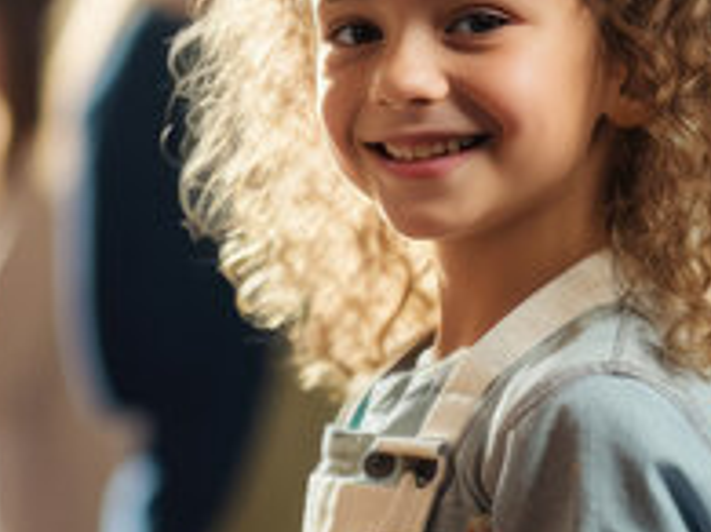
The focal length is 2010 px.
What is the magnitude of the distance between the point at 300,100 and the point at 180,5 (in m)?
0.63

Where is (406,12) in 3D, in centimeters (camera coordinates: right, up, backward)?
(2, 10, -76)

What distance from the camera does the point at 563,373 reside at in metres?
0.72

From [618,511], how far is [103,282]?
3.04 feet

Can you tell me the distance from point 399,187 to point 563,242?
88 mm

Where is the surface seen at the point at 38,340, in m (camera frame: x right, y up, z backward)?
(-0.32, -0.08, -1.99)

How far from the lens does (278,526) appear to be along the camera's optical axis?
142 centimetres

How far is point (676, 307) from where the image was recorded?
792 mm

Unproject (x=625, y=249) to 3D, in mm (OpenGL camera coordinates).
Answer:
(107, 7, -822)

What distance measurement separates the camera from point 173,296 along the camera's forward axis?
1551mm

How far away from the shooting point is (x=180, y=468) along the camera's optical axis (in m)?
1.50

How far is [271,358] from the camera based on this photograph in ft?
4.96

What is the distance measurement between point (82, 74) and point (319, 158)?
91 centimetres

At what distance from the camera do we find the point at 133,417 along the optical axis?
5.27 feet

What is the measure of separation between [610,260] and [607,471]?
0.14m

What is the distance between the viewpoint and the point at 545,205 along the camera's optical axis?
32.4 inches

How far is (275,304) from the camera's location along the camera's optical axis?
98 cm
